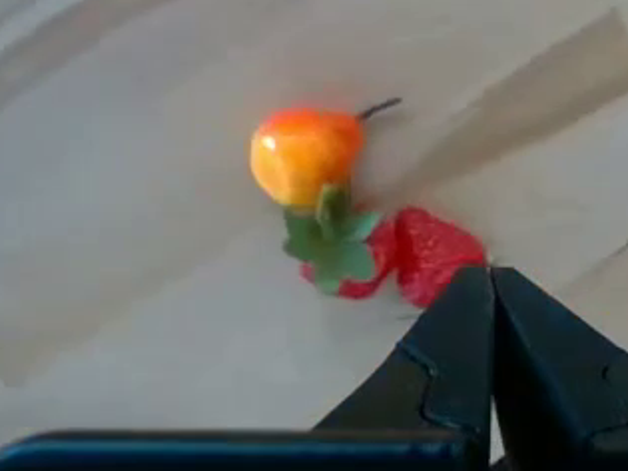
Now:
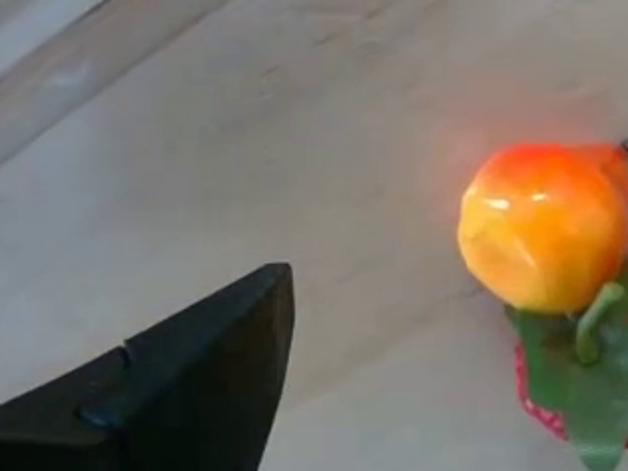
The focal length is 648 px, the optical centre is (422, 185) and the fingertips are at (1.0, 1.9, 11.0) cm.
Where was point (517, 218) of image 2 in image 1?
[278, 149]
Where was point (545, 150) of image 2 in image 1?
[301, 113]
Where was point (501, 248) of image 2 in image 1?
[270, 167]
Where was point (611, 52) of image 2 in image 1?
[346, 58]
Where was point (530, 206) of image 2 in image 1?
[284, 142]
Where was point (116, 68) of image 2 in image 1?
[45, 69]
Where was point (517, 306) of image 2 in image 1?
[284, 204]
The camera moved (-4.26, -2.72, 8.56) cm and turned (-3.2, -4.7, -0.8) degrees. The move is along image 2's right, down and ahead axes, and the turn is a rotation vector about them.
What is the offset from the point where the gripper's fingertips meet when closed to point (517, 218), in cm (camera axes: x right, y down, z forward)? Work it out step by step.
Same point in image 1: (278, 149)
Lens distortion: small
Without the rotation = (278, 149) rotated by (3.2, 4.7, 0.8) degrees = (333, 112)
Shift in x = 333 − 517 = -184 px
Pixels from centre = 333 − 422 = -89 px
Depth = (focal length × move right − pixels from centre × move ahead) / shift = (648 × (-4.26) − (-89) × 8.56) / (-184) = (-2760.48 − (-761.84)) / (-184) = -1998.64 / (-184) = 10.9 cm
Right of the camera = (x − centre x) × depth / focal length = (517 − 422) × 10.9 / 648 = 1.6 cm
Down from the camera = (y − centre y) × depth / focal length = (218 − 185) × 10.9 / 648 = 0.6 cm
Offset = (right, down, depth) − fingertips = (1.6, 0.6, 10.9) − (1.0, 1.9, 11.0) = (0.6, -1.3, -0.1) cm
If I closed now, would that point be between the fingertips? maybe
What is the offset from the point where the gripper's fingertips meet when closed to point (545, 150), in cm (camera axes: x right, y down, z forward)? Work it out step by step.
Same point in image 1: (301, 113)
Lens distortion: small
Without the rotation = (301, 113) rotated by (3.2, 4.7, 0.8) degrees = (356, 76)
Shift in x = 356 − 545 = -189 px
Pixels from centre = 356 − 422 = -66 px
Depth = (focal length × move right − pixels from centre × move ahead) / shift = (648 × (-4.26) − (-66) × 8.56) / (-189) = (-2760.48 − (-564.96)) / (-189) = -2195.52 / (-189) = 11.6 cm
Right of the camera = (x − centre x) × depth / focal length = (545 − 422) × 11.6 / 648 = 2.2 cm
Down from the camera = (y − centre y) × depth / focal length = (150 − 185) × 11.6 / 648 = -0.6 cm
Offset = (right, down, depth) − fingertips = (2.2, -0.6, 11.6) − (1.0, 1.9, 11.0) = (1.2, -2.5, 0.6) cm
If I closed now, would that point be between the fingertips? no
